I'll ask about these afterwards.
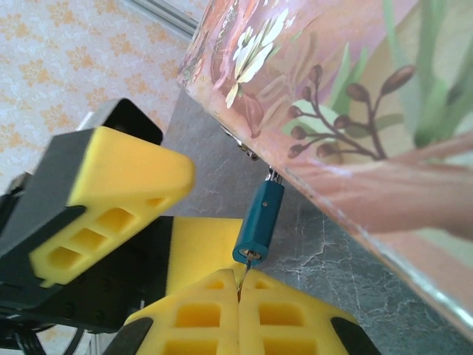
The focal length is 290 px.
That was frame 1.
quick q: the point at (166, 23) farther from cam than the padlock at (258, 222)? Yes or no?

yes

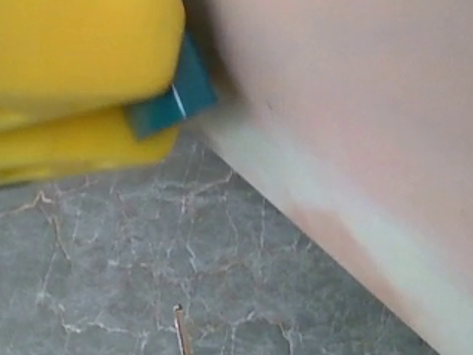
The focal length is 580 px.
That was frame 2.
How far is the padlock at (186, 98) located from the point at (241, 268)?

The distance from the padlock at (186, 98) to the point at (241, 268) is 4.7 in.

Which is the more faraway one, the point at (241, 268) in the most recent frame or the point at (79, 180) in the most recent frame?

For the point at (241, 268) in the most recent frame versus the point at (79, 180) in the most recent frame, the deeper object is the point at (79, 180) in the most recent frame.

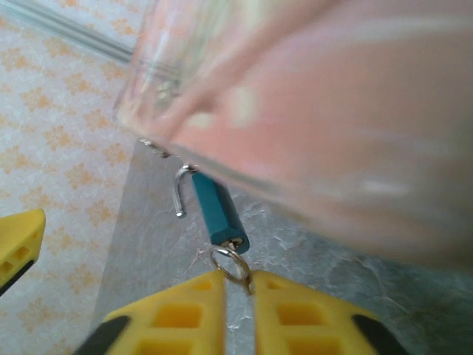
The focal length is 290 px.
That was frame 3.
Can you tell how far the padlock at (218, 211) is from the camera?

As far as I can tell, the padlock at (218, 211) is 4.0 in from the camera.

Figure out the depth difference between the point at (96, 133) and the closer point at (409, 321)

Subtracting the depth of the point at (409, 321) from that of the point at (96, 133) gives 23.3 in.

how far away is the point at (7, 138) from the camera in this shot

Relative to the camera, the point at (7, 138) sits at a depth of 23.1 in.

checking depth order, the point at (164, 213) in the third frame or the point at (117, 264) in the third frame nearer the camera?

Comparing how far the point at (164, 213) in the third frame and the point at (117, 264) in the third frame are from the camera, the nearer is the point at (164, 213) in the third frame.

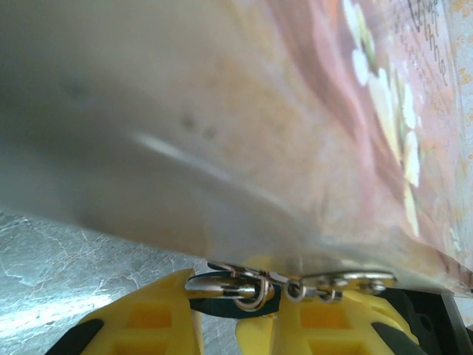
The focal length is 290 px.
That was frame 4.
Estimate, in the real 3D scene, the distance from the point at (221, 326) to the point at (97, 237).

distance from the point at (221, 326) to the point at (97, 237) is roughly 5.1 in

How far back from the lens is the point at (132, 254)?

Relative to the camera, the point at (132, 254) sits at a depth of 6.2 in.

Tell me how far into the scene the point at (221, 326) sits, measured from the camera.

The point at (221, 326) has a depth from the camera of 8.7 in.

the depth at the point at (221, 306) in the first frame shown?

In camera coordinates, the point at (221, 306) in the first frame shown has a depth of 2.7 in.

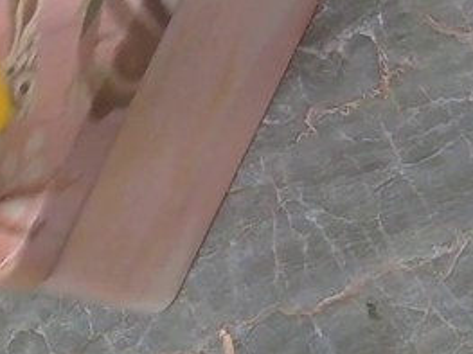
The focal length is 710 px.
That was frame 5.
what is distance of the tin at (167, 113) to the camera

In camera coordinates, the tin at (167, 113) has a depth of 8.9 in.

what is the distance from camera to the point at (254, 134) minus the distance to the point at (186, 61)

Seen from the camera, the point at (254, 134) lies further off than the point at (186, 61) by about 2.1 in.

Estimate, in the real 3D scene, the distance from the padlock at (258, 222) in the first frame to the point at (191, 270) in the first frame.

A string stretched from the padlock at (258, 222) in the first frame to the point at (191, 270) in the first frame would measure 2.7 in.

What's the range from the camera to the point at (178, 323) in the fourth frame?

The point at (178, 323) in the fourth frame has a depth from the camera of 2.5 in.

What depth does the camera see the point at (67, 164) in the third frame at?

Seen from the camera, the point at (67, 164) in the third frame lies at a depth of 25.0 in.

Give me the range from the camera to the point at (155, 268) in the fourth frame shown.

The distance between the camera and the point at (155, 268) in the fourth frame shown comes out to 6.7 in.

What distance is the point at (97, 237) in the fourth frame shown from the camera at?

The depth of the point at (97, 237) in the fourth frame shown is 5.6 in.

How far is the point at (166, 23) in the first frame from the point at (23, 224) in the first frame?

In the real scene, the point at (166, 23) in the first frame and the point at (23, 224) in the first frame are separated by 28.9 in, point to point.

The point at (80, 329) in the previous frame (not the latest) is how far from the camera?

Seen from the camera, the point at (80, 329) in the previous frame (not the latest) lies at a depth of 2.3 in.

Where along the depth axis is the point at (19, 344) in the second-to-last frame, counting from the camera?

Seen from the camera, the point at (19, 344) in the second-to-last frame lies at a depth of 4.9 in.

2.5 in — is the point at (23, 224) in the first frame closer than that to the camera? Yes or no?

no

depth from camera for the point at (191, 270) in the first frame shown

The point at (191, 270) in the first frame shown appears at a camera distance of 5.9 in.

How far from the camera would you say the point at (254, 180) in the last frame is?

The scene depth at the point at (254, 180) in the last frame is 10.6 in.

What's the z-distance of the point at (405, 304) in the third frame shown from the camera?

The range from the camera to the point at (405, 304) in the third frame shown is 3.6 in.

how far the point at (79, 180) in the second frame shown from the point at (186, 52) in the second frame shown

Taking depth into account, the point at (79, 180) in the second frame shown and the point at (186, 52) in the second frame shown are 7.4 in apart.

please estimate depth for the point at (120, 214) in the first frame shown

The point at (120, 214) in the first frame shown appears at a camera distance of 4.0 in.

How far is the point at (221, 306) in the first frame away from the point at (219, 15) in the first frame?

Measured in 3D, the distance from the point at (221, 306) in the first frame to the point at (219, 15) in the first frame is 5.1 in.

